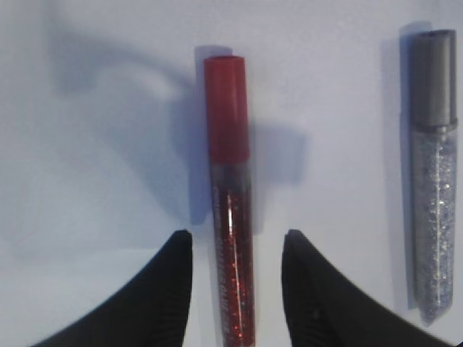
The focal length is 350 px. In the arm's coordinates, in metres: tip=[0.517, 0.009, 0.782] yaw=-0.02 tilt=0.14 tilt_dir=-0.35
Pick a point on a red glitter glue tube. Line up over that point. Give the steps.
Red glitter glue tube: pixel (231, 217)
Where the gripper would land: (236, 246)
Gap right in the picture ≈ -0.002 m
Gap up in the picture ≈ 0.011 m
Picture right, in the arm's axes = (cos(yaw), sin(yaw)) = (cos(-0.02), sin(-0.02)) = (1.000, -0.020)
Picture up, in the arm's axes = (-sin(yaw), cos(yaw)) = (0.020, 1.000)
Move = gap right * picture right + gap up * picture up = -0.002 * (1.000, -0.020) + 0.011 * (0.020, 1.000) = (-0.002, 0.011) m
New position = tip + move = (0.517, 0.009) + (-0.002, 0.011) = (0.515, 0.020) m
Length of the move = sqrt((-0.002)^2 + 0.011^2) = 0.011 m
Already lined up (within 0.02 m)? 0.011 < 0.02, so yes
